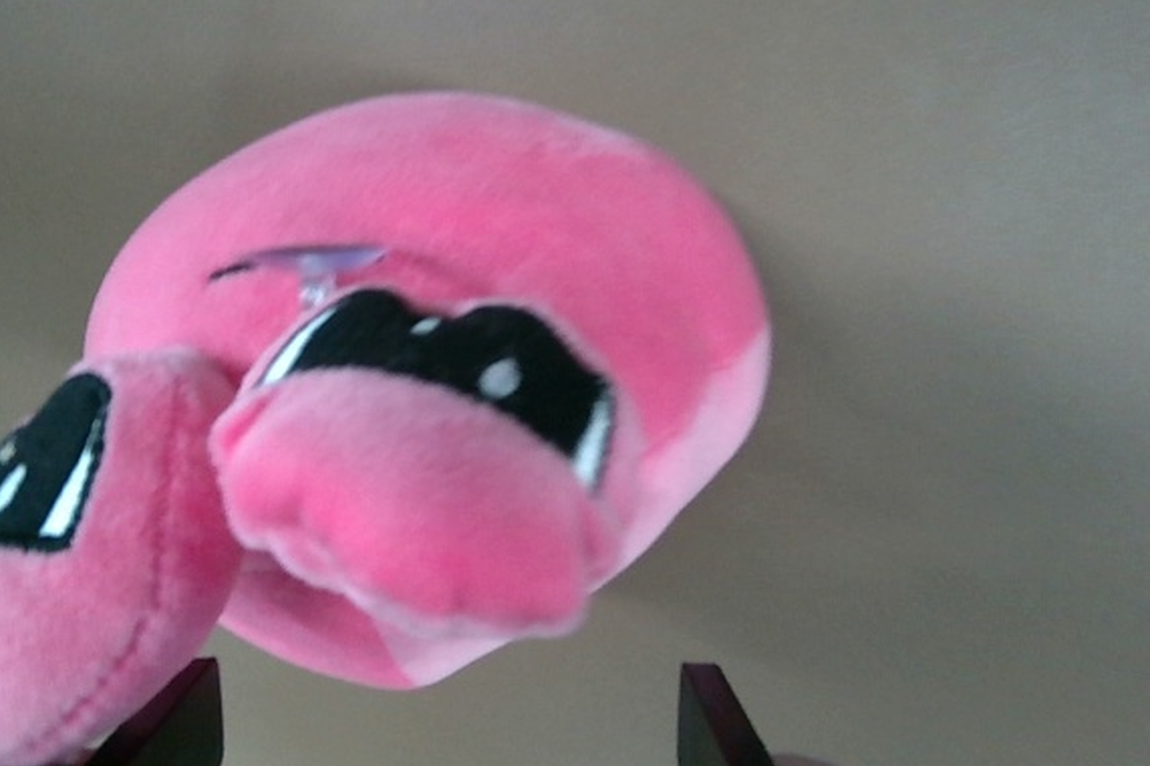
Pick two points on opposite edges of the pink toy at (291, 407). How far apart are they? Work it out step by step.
Real size ≈ 13.5 cm
Opposite edges: (239, 152), (347, 677)
Apparent size = sqrt((347 - 239)^2 + (677 - 152)^2) = 536 px
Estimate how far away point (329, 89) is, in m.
0.255
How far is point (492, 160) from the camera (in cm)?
19.1
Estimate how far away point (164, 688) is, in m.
0.129
